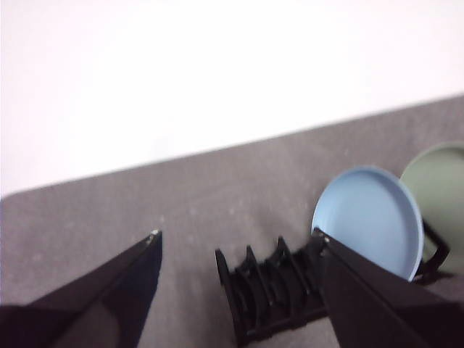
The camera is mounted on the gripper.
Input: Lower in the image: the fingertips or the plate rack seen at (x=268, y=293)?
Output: the plate rack seen at (x=268, y=293)
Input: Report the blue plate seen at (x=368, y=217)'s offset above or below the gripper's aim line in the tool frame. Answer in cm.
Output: down: 16.6cm
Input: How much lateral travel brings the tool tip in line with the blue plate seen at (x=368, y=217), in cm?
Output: right: 19.9cm
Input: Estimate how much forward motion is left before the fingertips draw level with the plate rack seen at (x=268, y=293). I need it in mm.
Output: 255mm
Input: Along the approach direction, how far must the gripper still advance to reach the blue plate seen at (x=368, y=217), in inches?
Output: 13.1in
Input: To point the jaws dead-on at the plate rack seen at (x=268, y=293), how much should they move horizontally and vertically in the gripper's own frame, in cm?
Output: right: 4.3cm; down: 24.3cm
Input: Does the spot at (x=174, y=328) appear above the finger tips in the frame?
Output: no
